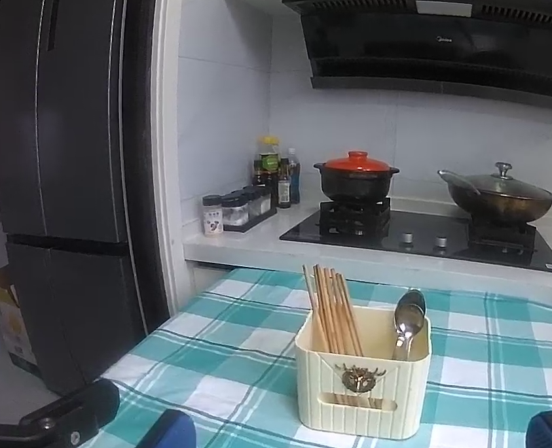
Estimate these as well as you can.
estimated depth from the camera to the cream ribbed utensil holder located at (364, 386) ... 42.4cm
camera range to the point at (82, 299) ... 125.9cm
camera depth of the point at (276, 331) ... 72.4cm
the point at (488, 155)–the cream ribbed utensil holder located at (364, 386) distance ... 110.2cm
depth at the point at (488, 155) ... 122.9cm
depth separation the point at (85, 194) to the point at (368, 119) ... 23.2cm
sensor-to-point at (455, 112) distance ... 124.4cm
